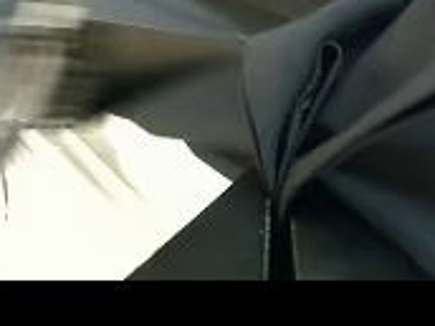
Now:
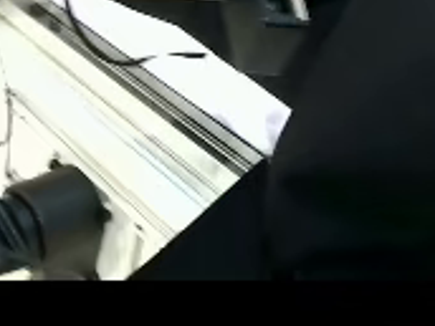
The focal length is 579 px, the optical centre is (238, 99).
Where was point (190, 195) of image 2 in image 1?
out of view
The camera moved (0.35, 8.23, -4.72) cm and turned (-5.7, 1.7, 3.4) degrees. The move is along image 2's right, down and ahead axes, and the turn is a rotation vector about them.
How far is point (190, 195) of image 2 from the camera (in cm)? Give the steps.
Same point in image 1: out of view, so can't triangulate
Estimated depth ≈ 57.7 cm
